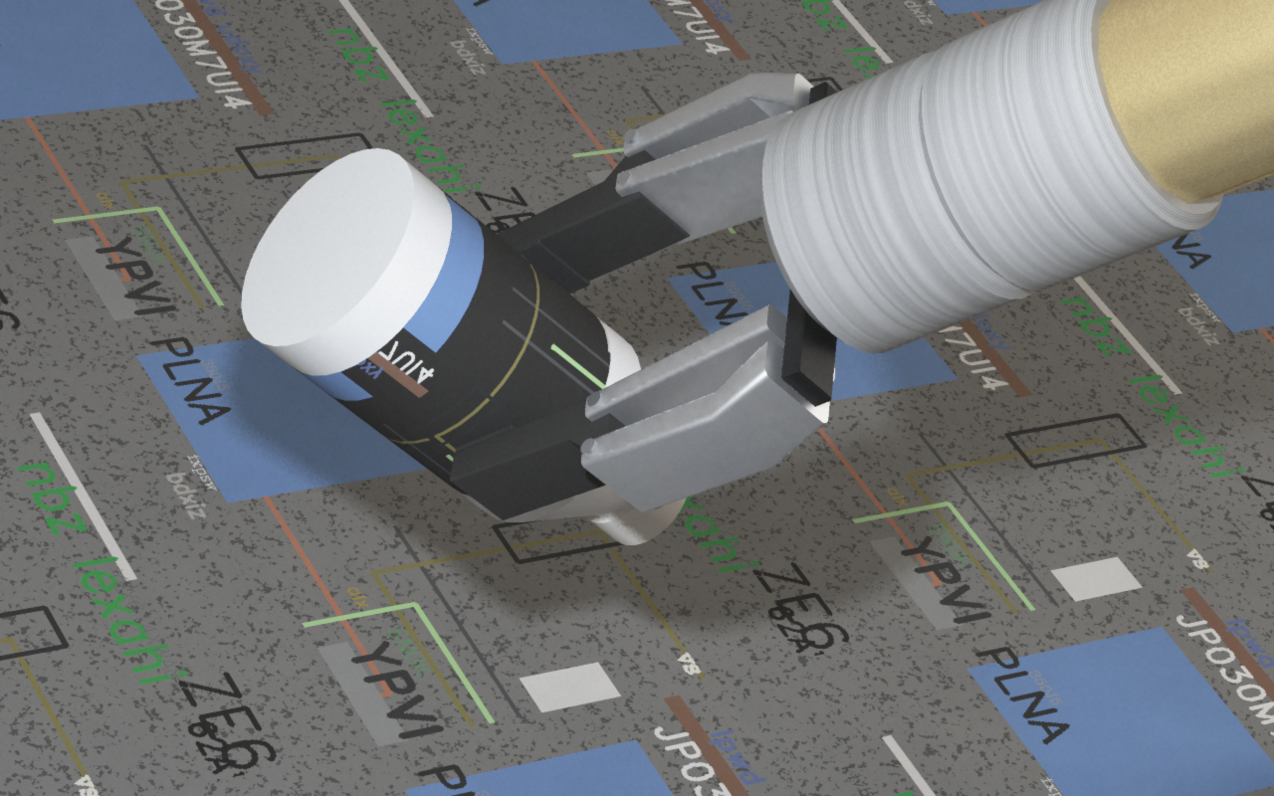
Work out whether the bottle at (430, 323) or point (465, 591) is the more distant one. Point (465, 591) is farther.
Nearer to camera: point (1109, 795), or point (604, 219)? It looks like point (604, 219) is nearer.
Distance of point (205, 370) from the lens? The camera is 137.6 cm from point (205, 370).
